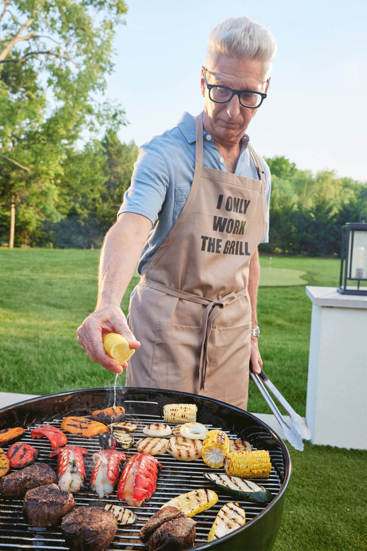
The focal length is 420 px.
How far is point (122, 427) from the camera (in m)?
1.17
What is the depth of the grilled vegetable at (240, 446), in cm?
108.2
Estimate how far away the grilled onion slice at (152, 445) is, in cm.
107.5
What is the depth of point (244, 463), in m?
0.97
